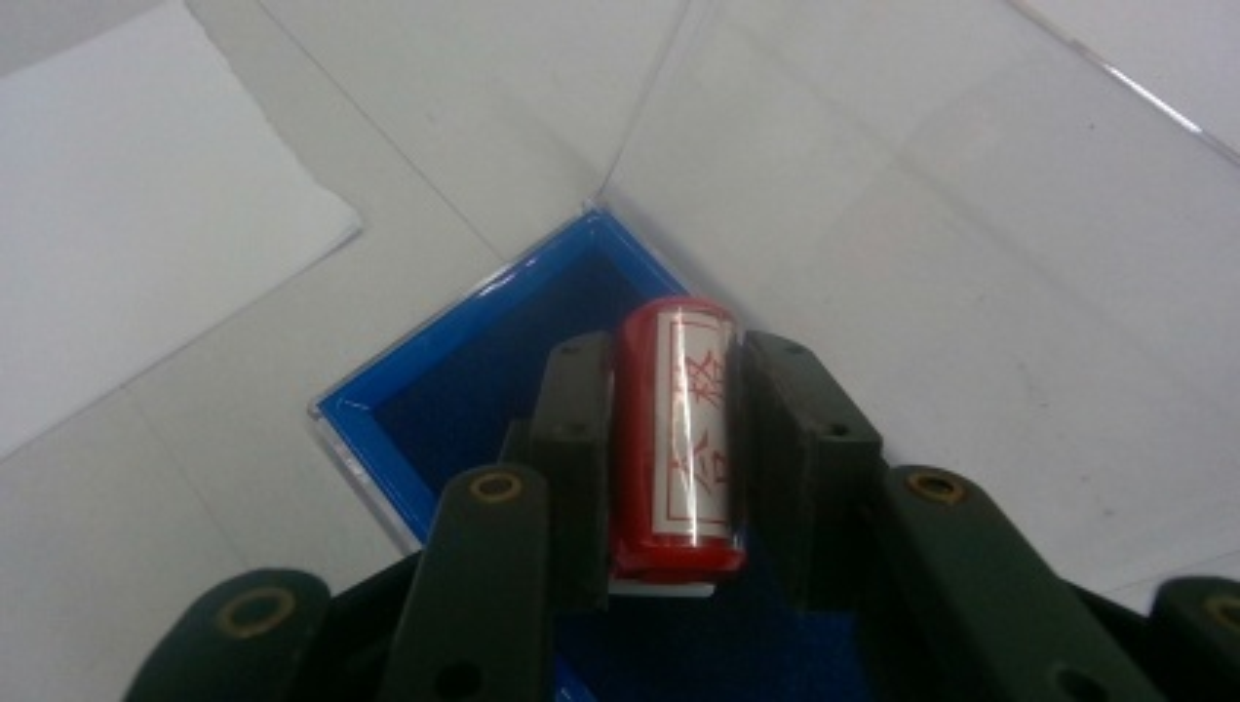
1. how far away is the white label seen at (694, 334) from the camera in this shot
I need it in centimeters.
About 9.5 centimeters from the camera.
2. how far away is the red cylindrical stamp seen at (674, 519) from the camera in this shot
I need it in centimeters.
About 8.3 centimeters from the camera.
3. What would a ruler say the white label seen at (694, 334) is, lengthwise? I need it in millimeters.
33 millimeters or so.
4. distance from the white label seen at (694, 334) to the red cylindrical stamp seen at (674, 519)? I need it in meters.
I'd say 0.028 meters.
